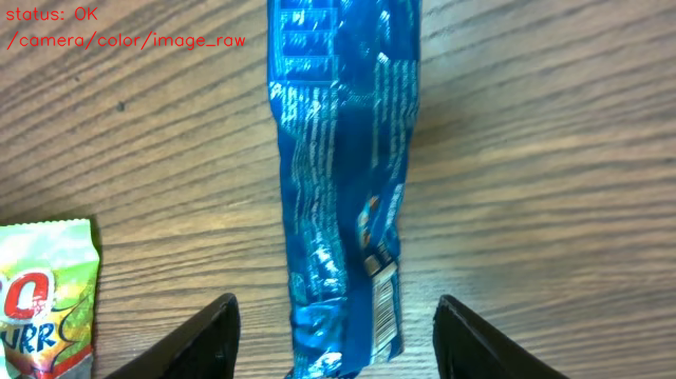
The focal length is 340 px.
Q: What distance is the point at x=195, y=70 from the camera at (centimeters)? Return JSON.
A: {"value_cm": 15.6}
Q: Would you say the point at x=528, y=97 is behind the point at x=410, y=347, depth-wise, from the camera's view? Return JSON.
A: {"value": false}
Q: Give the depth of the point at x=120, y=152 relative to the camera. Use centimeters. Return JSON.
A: {"value_cm": 17.2}
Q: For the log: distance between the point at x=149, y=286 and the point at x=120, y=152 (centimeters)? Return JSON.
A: {"value_cm": 7.6}
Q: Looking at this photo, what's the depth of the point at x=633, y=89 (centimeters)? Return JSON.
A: {"value_cm": 13.2}
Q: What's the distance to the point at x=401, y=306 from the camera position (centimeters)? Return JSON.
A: {"value_cm": 16.9}
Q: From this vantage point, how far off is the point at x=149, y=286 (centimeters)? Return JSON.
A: {"value_cm": 19.0}
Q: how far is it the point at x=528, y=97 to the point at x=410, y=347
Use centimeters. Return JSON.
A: {"value_cm": 13.0}
